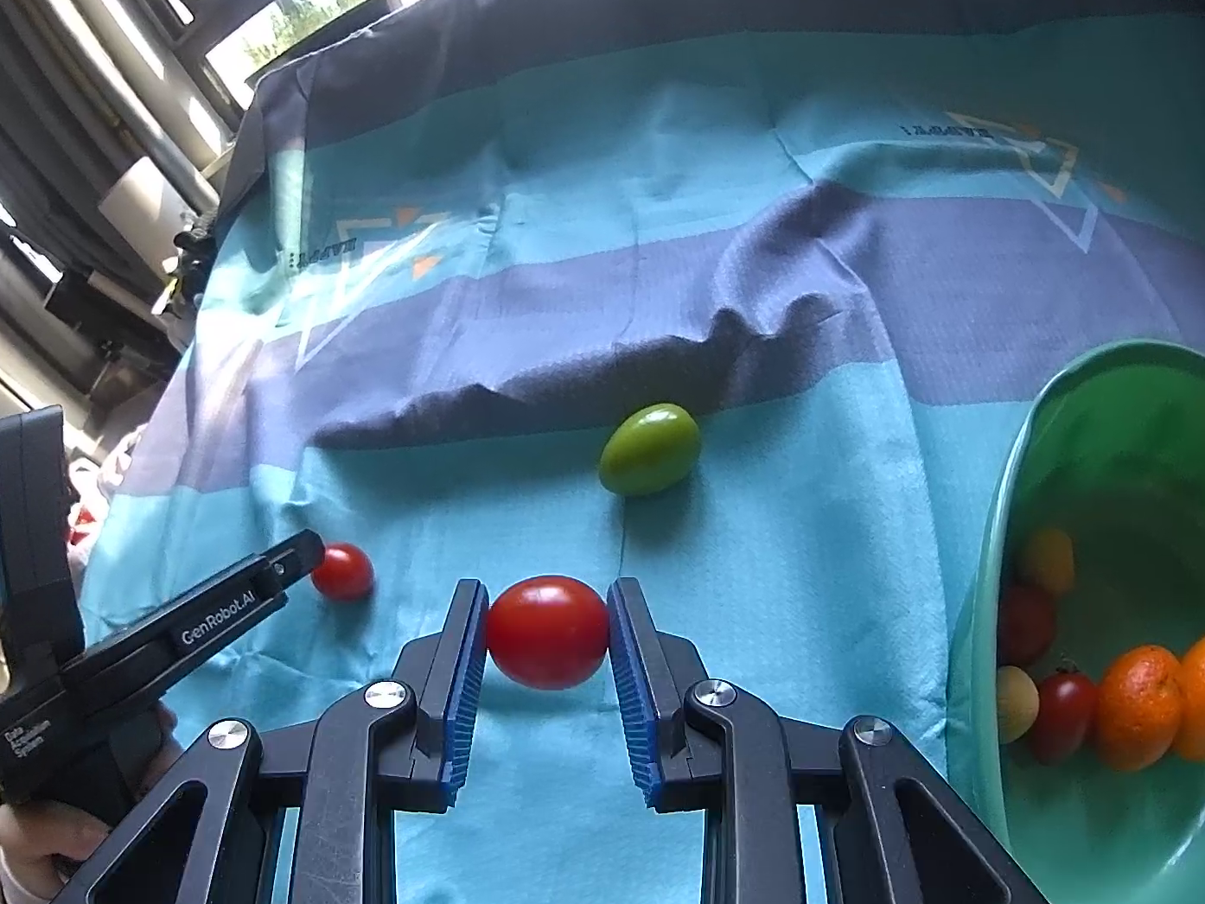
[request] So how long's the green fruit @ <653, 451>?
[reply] About 45 millimetres, I think.
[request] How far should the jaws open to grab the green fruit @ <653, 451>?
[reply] The green fruit @ <653, 451>: about 32 millimetres.
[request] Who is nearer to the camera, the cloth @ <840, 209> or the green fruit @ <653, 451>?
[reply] The green fruit is nearer the lens.
